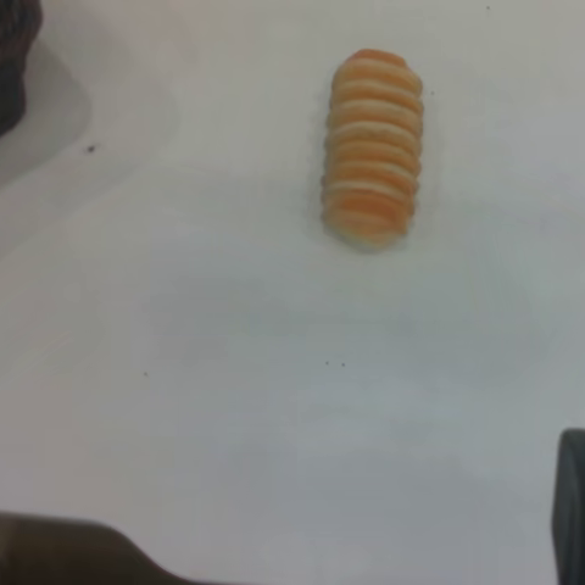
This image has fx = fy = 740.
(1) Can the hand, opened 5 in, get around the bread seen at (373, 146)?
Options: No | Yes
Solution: Yes
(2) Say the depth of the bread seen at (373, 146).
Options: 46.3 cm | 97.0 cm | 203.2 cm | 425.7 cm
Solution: 46.3 cm
